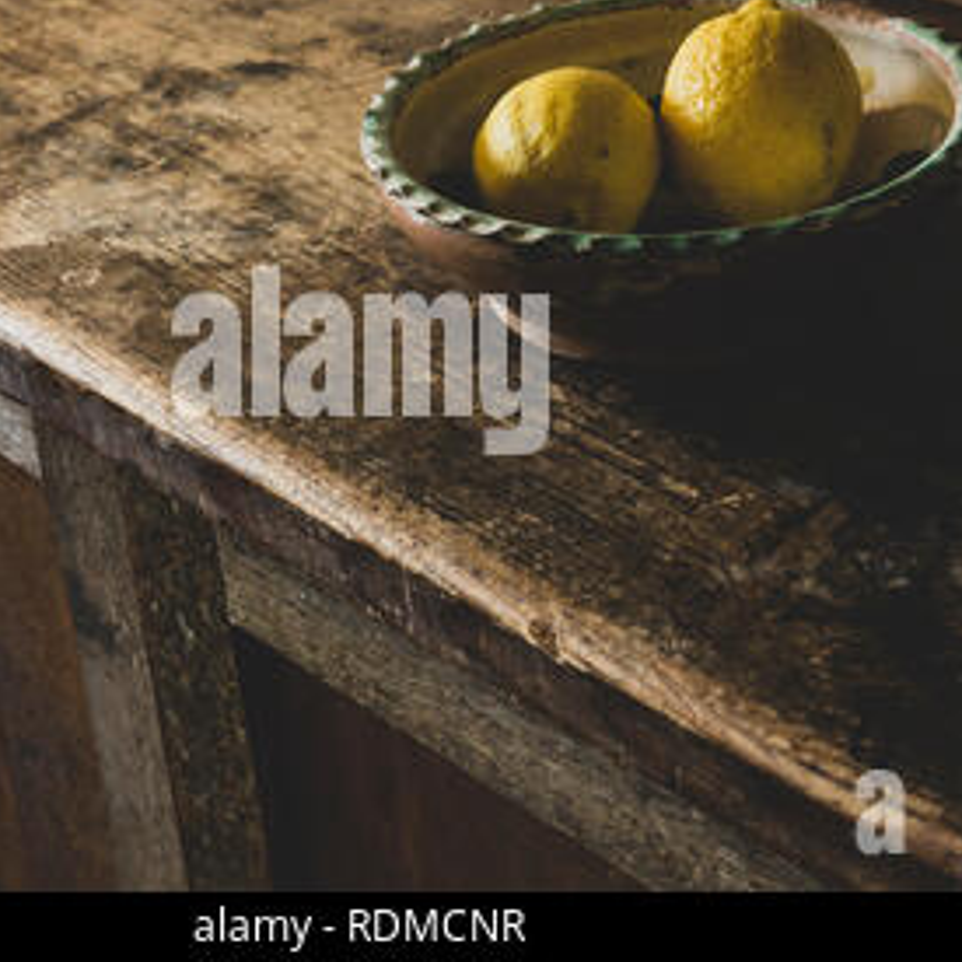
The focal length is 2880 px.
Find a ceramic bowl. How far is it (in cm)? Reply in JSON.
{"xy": [669, 239], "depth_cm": 106.2}
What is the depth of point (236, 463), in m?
1.116
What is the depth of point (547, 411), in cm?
111.6
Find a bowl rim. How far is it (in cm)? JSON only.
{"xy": [641, 243], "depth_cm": 106.3}
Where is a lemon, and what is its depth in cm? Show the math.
Location: (760, 113)
Endpoints: (750, 222), (767, 1)
Span in the image = √((767 - 750)² + (222 - 1)²) = 222 px
Actual span ≈ 8.4 cm
Distance from the camera = focal length × actual span / span in the image = 2880 × 8.4 / 222 = 109.0 cm
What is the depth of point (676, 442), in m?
1.088
